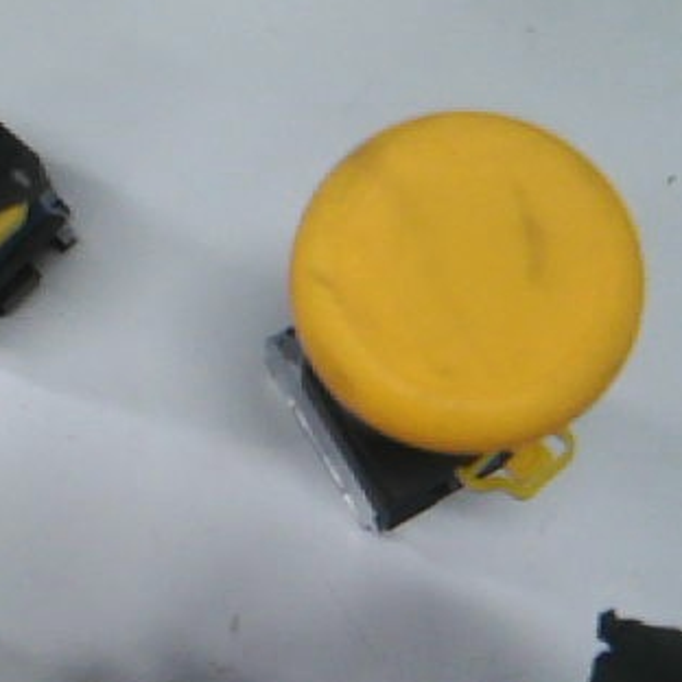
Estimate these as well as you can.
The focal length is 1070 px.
Question: How wide is the yellow button at (468, 287) where the fingers would close on it (centimeters)? Leave out the unit.
Answer: 3.7

